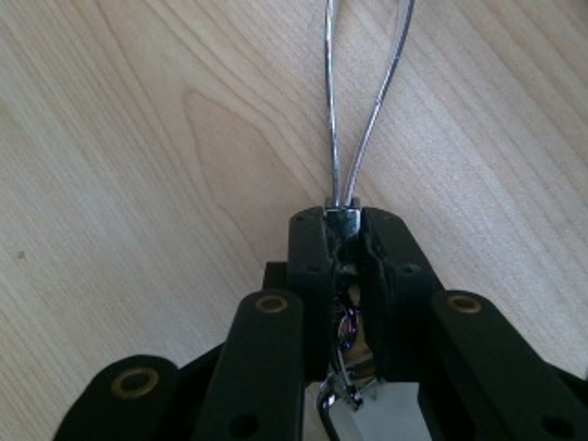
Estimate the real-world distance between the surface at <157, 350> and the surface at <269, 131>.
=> 7.1 cm
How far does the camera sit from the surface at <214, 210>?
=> 11.6 cm
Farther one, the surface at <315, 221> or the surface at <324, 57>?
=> the surface at <324, 57>
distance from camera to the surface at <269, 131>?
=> 11.4 cm
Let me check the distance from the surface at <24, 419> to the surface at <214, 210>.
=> 8.6 cm
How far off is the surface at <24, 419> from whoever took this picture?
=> 12.3 cm
